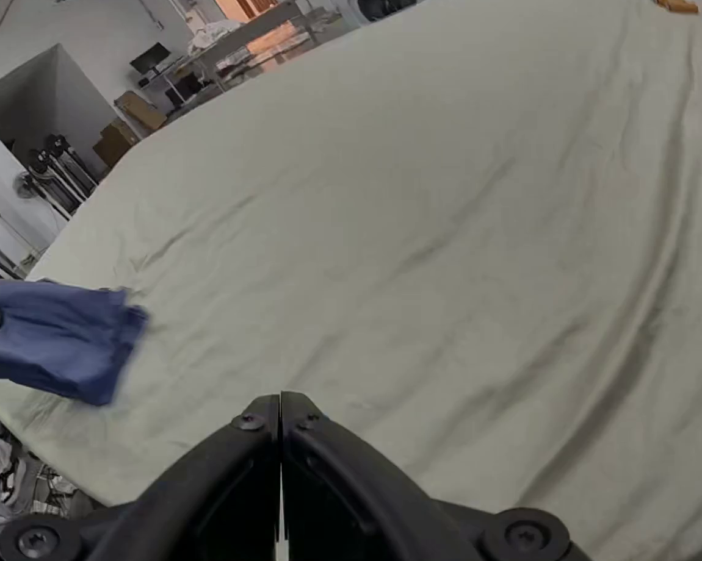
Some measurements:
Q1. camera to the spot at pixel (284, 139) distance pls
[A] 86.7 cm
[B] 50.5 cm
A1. B

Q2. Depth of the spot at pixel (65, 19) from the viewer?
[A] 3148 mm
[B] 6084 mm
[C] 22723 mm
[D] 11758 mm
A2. A

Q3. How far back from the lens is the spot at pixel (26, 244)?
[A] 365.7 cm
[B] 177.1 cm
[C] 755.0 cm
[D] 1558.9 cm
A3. A

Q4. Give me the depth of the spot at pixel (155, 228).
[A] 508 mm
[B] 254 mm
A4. A

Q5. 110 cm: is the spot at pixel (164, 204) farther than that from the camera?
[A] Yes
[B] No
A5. B

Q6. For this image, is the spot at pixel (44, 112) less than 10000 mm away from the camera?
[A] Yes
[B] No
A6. A

